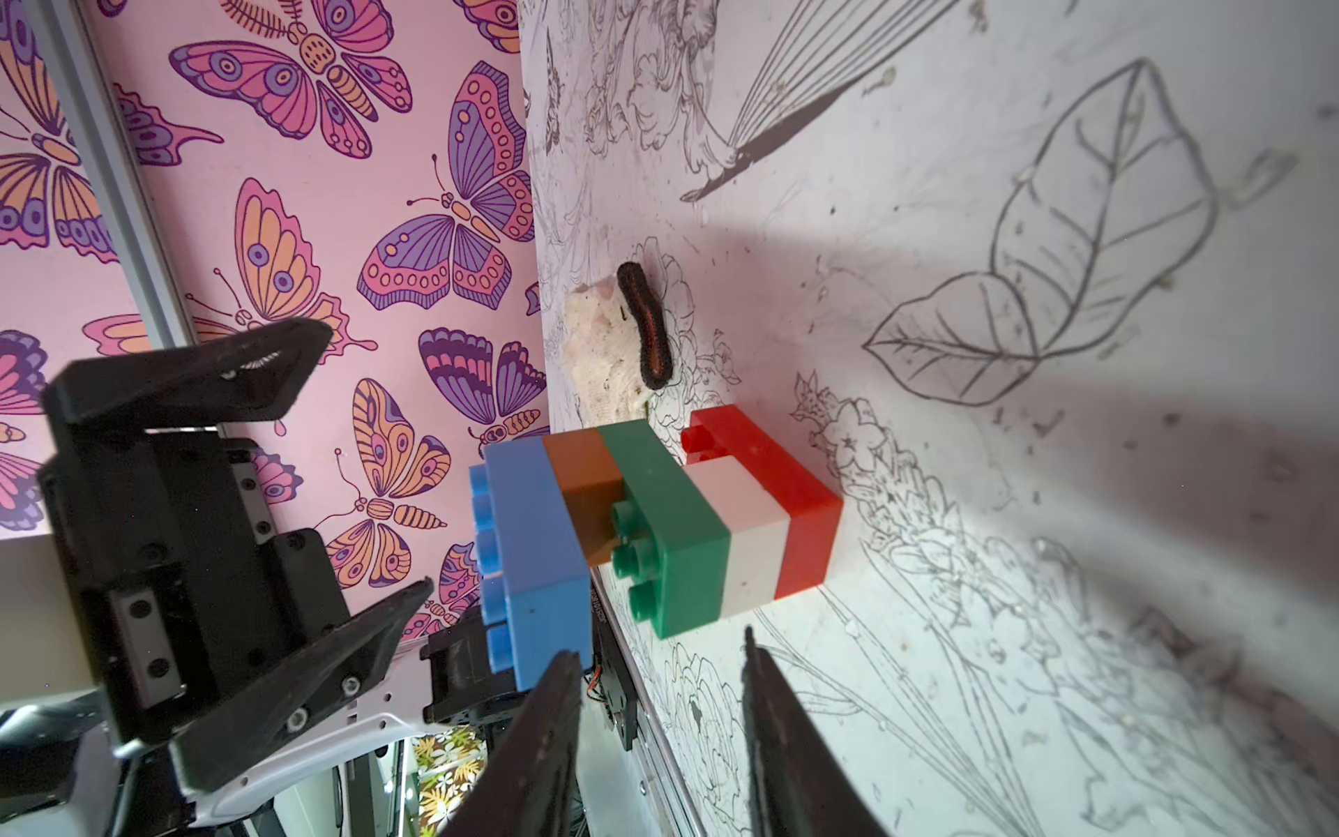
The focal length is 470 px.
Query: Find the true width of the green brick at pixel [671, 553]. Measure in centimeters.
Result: About 3.0 cm.
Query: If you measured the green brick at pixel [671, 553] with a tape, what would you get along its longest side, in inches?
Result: Around 2.2 in, longest side.
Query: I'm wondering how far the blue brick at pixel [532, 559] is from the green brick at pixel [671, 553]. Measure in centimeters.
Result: Close to 3.4 cm.
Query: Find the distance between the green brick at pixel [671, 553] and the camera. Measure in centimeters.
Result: It's about 11.9 cm away.
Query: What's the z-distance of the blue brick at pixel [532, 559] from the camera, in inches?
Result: I'd estimate 4.5 in.
